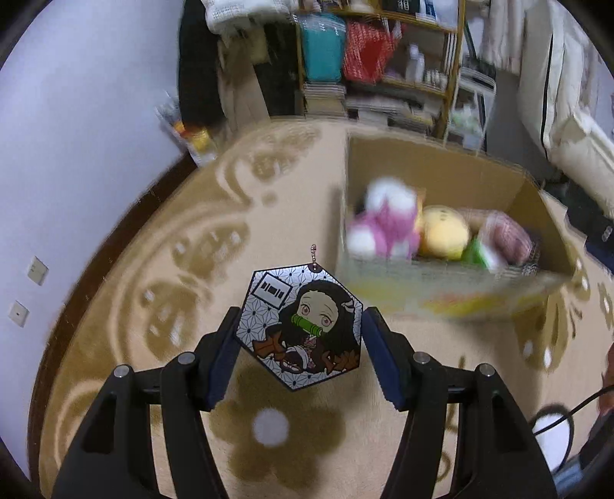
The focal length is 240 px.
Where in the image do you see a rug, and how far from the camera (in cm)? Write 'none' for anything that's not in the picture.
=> (161, 269), 28 cm
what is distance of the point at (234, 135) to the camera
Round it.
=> 102 cm
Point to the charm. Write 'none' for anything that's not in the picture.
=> (301, 326)
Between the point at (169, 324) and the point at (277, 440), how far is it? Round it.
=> 17 cm
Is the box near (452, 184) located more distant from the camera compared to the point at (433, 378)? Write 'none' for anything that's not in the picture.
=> yes
